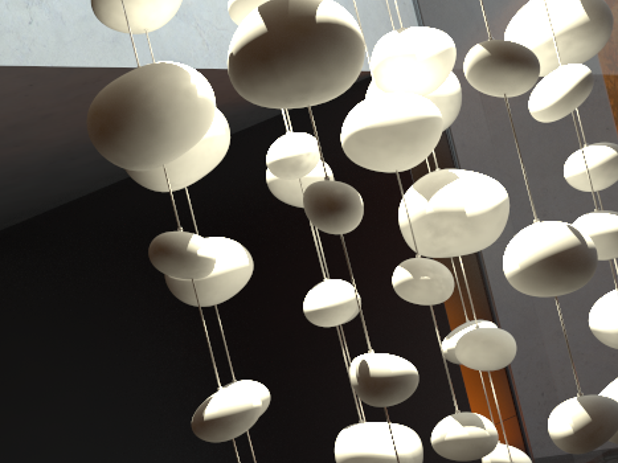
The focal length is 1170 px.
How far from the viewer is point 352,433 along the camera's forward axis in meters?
1.49

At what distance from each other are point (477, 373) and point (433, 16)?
6.54 ft

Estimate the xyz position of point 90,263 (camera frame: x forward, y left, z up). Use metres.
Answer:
(7.88, 1.47, -0.22)

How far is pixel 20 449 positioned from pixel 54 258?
1.55 m

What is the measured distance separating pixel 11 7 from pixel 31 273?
407 centimetres

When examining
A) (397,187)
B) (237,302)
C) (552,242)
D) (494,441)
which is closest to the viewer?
(552,242)

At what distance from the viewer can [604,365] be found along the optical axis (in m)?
6.22

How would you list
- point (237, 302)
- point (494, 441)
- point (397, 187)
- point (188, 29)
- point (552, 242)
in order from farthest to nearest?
1. point (237, 302)
2. point (397, 187)
3. point (188, 29)
4. point (494, 441)
5. point (552, 242)

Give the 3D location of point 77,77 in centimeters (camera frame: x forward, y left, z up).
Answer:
(480, 94, 62)

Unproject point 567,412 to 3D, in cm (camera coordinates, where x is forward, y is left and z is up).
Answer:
(126, -28, -19)

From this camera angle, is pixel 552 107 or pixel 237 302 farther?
pixel 237 302

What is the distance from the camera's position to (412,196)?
5.15 feet

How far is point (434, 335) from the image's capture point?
627 centimetres

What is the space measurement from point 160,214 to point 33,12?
2.99m

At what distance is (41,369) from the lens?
8.31 meters

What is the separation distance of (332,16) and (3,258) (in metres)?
7.56

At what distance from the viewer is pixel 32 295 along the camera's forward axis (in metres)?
8.29

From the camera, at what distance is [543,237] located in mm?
1252

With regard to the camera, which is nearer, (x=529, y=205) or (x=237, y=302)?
(x=529, y=205)

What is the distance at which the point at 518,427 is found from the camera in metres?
6.51

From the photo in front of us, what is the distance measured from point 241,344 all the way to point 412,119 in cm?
580

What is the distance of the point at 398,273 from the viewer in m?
1.42
